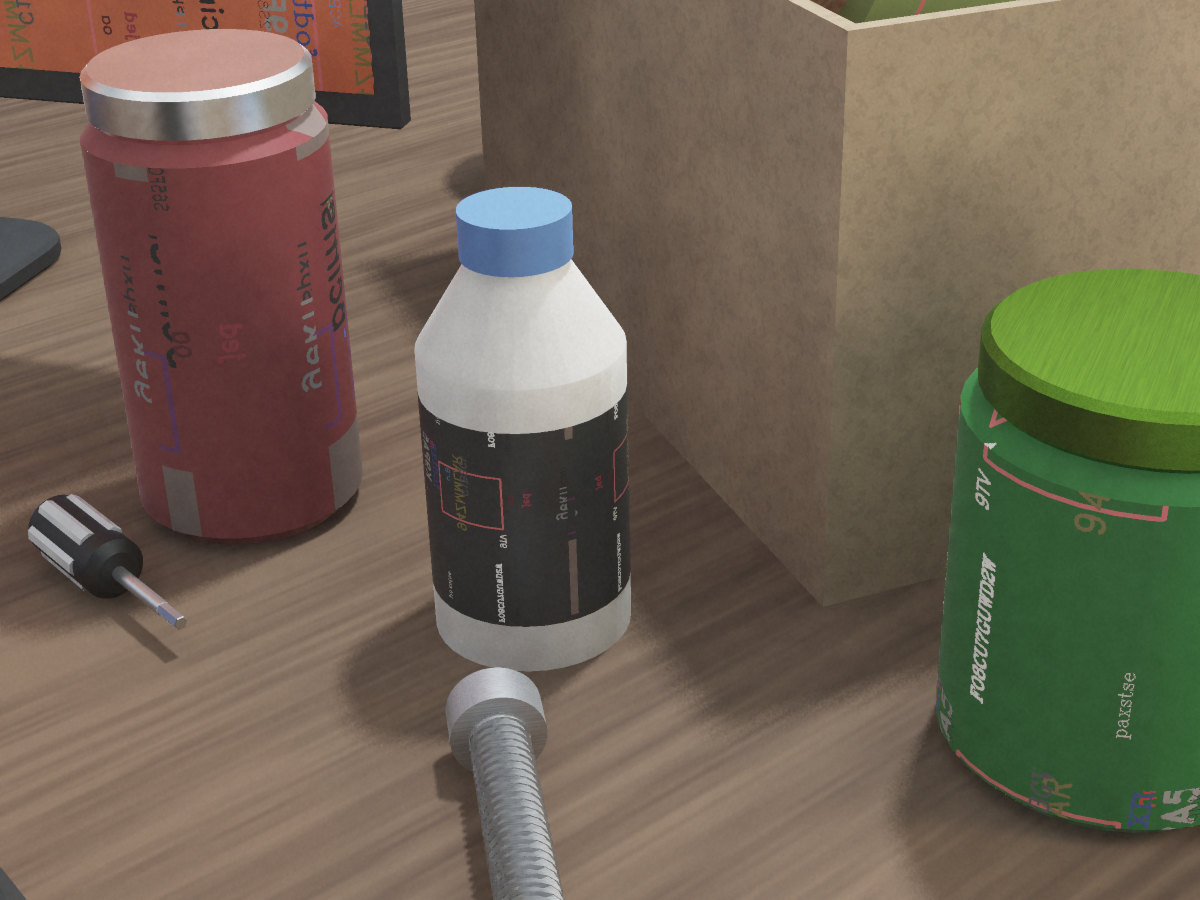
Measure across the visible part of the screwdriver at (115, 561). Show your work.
Actual size ~ 1.9 cm
Edges: (90, 592), (131, 542)
Size in the image = sqrt((131 - 90)**2 + (592 - 542)**2) = 65 px
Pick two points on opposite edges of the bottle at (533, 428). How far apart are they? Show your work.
Actual size ~ 5.5 cm
Edges: (421, 431), (627, 426)
Size in the image = sqrt((627 - 421)**2 + (431 - 426)**2) = 206 px
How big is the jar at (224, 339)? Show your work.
Actual size ~ 15.6 cm
Edges: (193, 30), (245, 544)
Size in the image = sqrt((245 - 193)**2 + (544 - 30)**2) = 517 px
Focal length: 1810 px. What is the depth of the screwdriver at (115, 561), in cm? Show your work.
Depth = focal length * actual size / size in the image = 1810 * 1.9 / 65 = 52.9 cm
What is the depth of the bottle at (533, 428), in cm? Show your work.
Depth = focal length * actual size / size in the image = 1810 * 5.5 / 206 = 48.3 cm
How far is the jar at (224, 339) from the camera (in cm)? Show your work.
Depth = focal length * actual size / size in the image = 1810 * 15.6 / 517 = 54.6 cm
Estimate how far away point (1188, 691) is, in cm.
41.2
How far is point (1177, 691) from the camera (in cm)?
41.2
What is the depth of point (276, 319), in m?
0.529
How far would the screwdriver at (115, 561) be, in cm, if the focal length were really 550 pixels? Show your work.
Depth = focal length * actual size / size in the image = 550 * 1.9 / 65 = 16.1 cm
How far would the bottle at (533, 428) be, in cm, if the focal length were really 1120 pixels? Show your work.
Depth = focal length * actual size / size in the image = 1120 * 5.5 / 206 = 29.9 cm
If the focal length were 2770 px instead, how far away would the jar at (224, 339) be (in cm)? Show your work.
Depth = focal length * actual size / size in the image = 2770 * 15.6 / 517 = 83.6 cm
